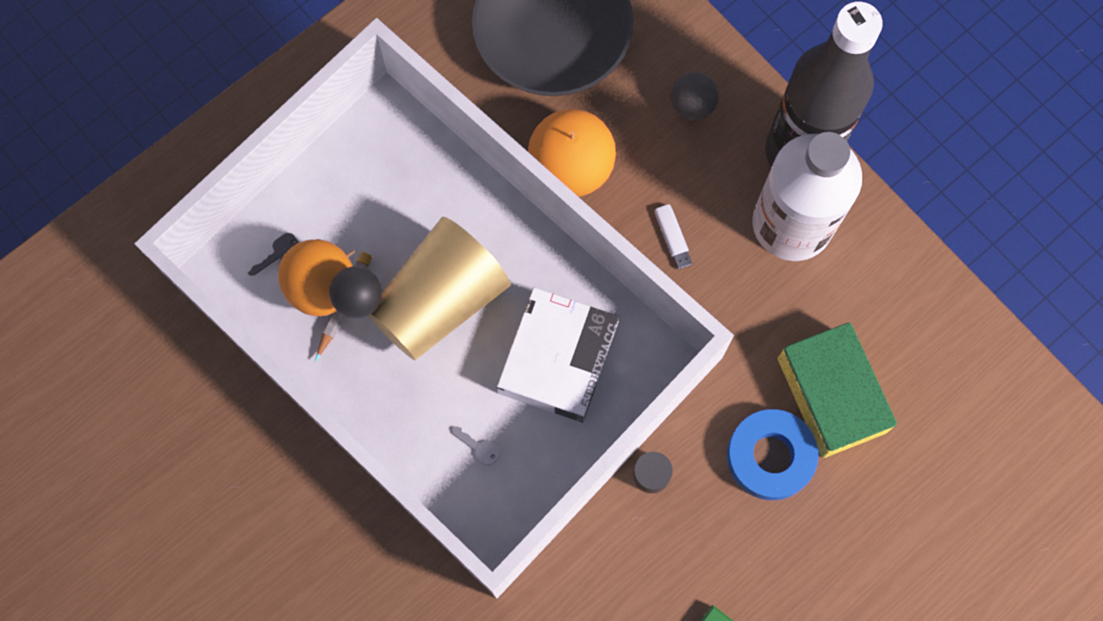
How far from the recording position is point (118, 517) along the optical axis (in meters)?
1.087

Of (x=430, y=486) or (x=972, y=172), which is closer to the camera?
(x=430, y=486)

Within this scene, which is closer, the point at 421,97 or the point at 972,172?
the point at 421,97

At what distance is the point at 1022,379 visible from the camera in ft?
3.657

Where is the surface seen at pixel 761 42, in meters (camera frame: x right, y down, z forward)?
(0.299, -0.381, 1.991)

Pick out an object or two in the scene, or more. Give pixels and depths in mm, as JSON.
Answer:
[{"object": "sponge", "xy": [836, 390], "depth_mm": 1075}, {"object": "USB stick", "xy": [673, 236], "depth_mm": 1137}]

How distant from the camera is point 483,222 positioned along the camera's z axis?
114.6 cm

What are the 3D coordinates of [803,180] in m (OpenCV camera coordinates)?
(0.184, -0.095, 1.020)

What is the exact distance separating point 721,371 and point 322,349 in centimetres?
31.9

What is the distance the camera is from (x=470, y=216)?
3.765 feet

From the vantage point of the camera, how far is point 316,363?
3.660 feet

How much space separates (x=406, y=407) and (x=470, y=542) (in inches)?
4.64

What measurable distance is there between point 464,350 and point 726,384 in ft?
0.692

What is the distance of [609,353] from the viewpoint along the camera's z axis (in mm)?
1118

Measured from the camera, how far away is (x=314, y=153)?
116.2 cm

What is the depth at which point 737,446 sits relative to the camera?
108.2 cm

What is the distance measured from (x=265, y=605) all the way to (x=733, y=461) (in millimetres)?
376

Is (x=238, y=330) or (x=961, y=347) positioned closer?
(x=238, y=330)
